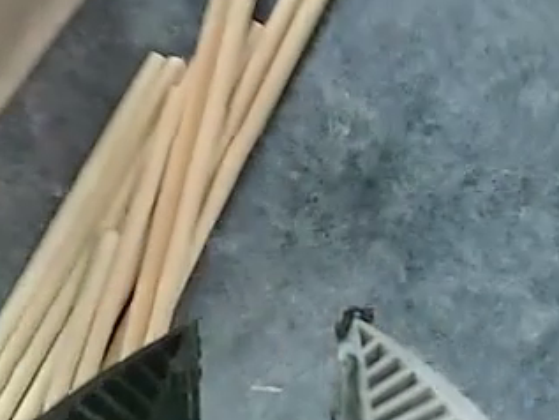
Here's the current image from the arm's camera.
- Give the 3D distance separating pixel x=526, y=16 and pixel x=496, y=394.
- 3.7 in.
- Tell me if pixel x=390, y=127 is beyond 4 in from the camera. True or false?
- True.
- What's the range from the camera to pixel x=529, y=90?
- 7.8 in.
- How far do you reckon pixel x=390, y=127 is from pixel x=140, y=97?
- 2.6 in.
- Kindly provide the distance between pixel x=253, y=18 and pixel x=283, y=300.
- 3.0 in.
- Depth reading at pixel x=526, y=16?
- 7.8 in.
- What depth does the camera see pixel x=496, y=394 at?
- 8.1 in.
